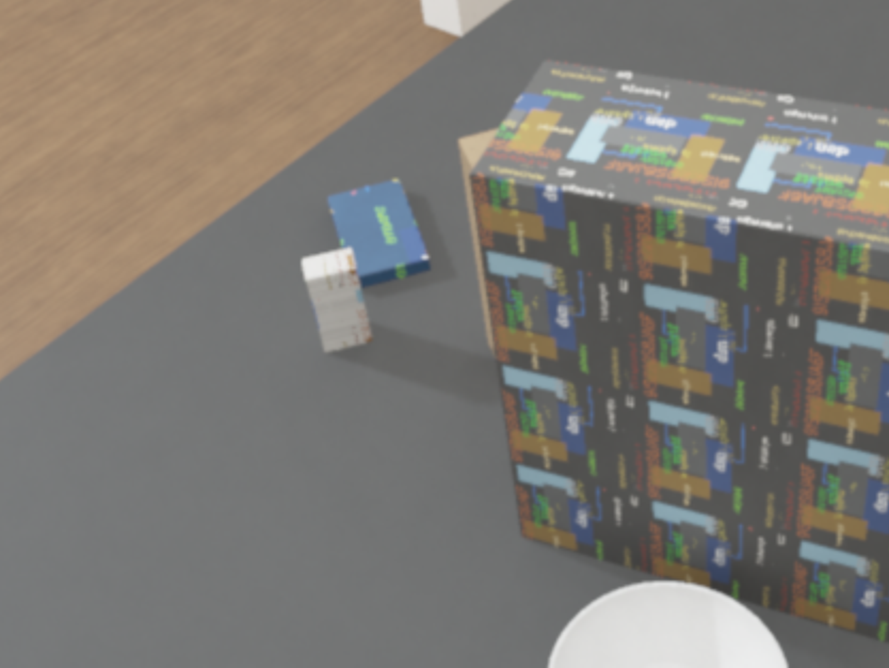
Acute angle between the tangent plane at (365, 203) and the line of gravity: 90°
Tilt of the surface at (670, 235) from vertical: 0°
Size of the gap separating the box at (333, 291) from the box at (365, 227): 0.030 metres
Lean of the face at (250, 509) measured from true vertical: 90°
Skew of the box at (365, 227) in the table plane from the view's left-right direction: 76°
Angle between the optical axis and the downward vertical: 46°
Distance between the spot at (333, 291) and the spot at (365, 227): 0.104 metres
